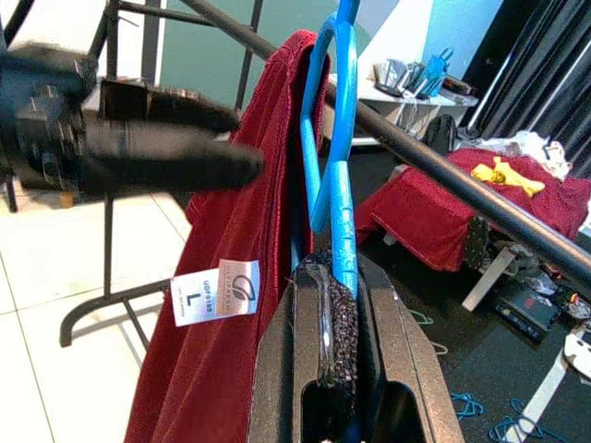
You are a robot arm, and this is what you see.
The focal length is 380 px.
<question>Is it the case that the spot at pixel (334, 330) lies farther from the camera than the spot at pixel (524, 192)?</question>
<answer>no</answer>
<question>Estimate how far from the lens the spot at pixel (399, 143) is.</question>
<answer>11.3 in or so.</answer>
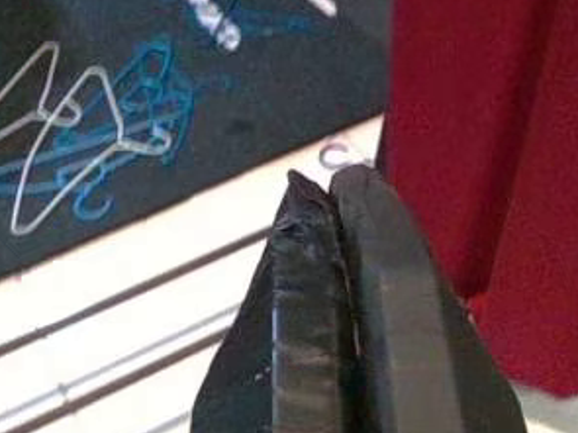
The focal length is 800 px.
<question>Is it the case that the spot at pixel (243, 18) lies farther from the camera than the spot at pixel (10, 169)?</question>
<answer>yes</answer>
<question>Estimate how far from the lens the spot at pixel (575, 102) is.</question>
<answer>24.6 in or so.</answer>
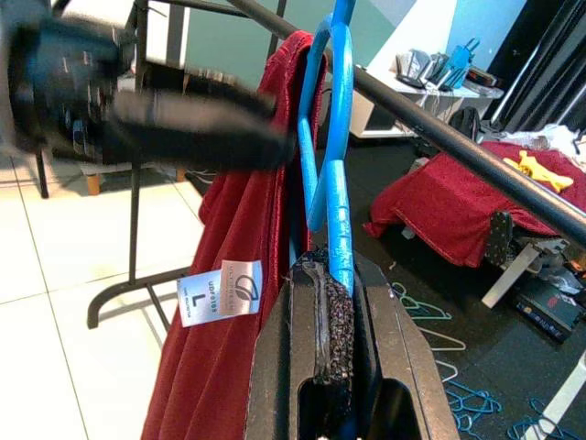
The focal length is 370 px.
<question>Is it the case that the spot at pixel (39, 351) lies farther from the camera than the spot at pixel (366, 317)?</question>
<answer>yes</answer>
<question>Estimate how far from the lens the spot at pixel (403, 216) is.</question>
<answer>56.7 in or so.</answer>
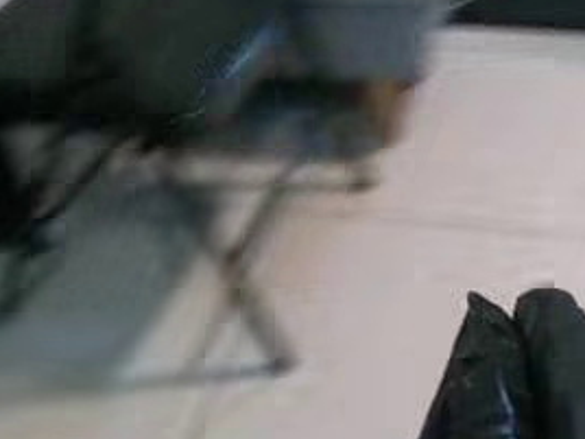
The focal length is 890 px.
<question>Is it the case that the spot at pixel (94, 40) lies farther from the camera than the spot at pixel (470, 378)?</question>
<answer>yes</answer>
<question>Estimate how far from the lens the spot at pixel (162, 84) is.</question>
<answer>39.9 in or so.</answer>
